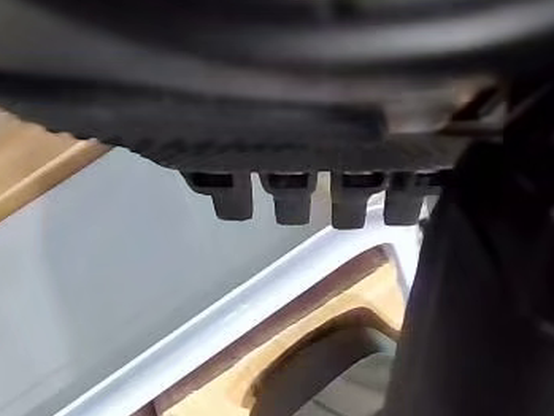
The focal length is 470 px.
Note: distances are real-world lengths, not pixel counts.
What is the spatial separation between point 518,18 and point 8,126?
0.68 metres

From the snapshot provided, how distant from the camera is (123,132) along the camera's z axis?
0.227ft

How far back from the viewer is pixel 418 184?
10.3cm

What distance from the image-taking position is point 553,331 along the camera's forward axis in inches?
1.78

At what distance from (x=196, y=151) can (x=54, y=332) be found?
1.257ft

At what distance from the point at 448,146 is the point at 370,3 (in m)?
0.03

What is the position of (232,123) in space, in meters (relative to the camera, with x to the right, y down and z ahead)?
(-0.006, -0.011, 0.066)

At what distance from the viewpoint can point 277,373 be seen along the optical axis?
369mm

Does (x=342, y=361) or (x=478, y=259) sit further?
(x=342, y=361)

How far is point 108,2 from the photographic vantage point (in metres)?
0.05

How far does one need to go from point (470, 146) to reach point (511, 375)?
0.03m

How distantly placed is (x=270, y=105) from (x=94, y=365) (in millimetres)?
354

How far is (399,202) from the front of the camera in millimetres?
113

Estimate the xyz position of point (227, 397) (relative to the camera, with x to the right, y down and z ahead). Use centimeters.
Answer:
(-4.0, 15.3, 37.2)

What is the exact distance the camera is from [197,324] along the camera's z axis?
342mm

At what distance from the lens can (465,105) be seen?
0.06m

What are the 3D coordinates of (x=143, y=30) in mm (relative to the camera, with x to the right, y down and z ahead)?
(-14, -18, 54)

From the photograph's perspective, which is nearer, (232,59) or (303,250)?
(232,59)

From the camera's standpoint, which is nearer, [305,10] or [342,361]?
[305,10]

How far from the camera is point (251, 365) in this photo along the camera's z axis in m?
0.36

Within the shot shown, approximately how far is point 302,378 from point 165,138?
1.072 feet
